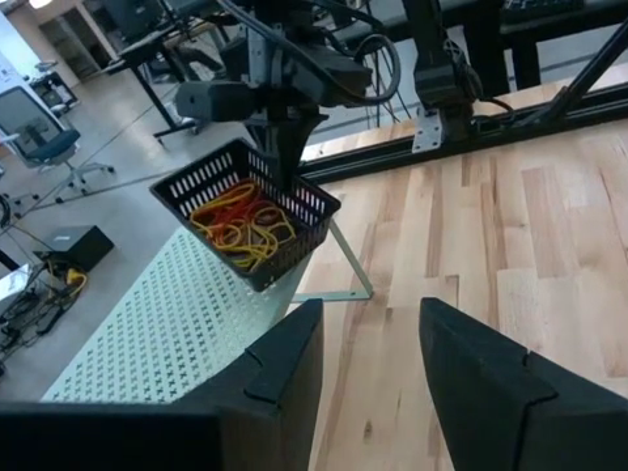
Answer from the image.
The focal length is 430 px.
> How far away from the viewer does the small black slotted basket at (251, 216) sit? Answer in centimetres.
I'd estimate 43.2 centimetres.
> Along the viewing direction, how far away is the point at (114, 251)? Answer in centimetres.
Roughly 332.9 centimetres.
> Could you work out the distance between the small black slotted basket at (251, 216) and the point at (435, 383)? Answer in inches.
My estimate is 14.0 inches.
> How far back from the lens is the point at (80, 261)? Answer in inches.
About 128.5 inches from the camera.
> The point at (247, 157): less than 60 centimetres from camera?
Yes.
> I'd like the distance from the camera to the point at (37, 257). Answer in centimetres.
Depth: 344.8 centimetres.
